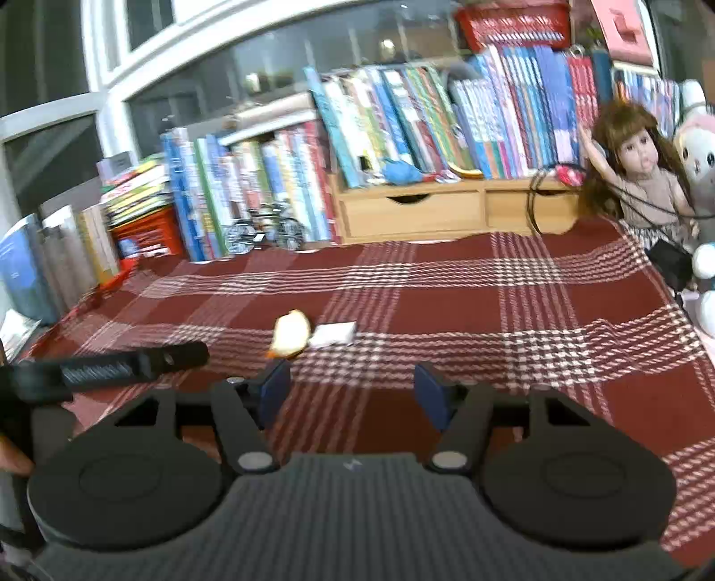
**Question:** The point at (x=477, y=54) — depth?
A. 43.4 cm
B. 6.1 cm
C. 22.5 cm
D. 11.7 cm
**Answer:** A. 43.4 cm

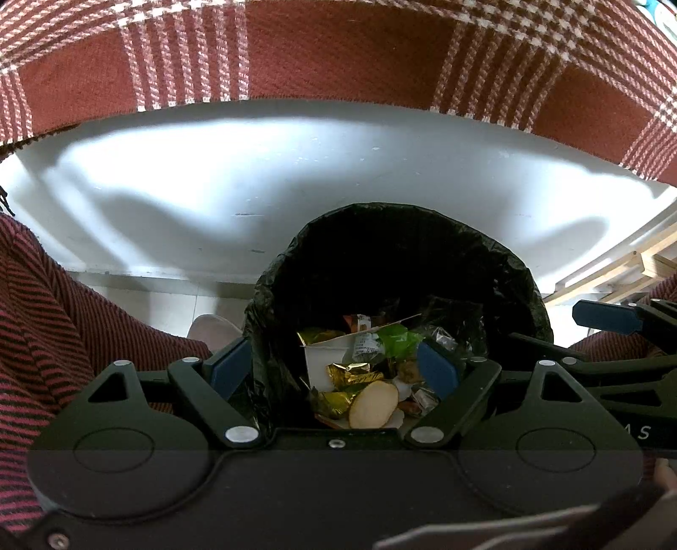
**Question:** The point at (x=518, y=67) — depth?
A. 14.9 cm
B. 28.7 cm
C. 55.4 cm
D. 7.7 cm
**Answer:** A. 14.9 cm

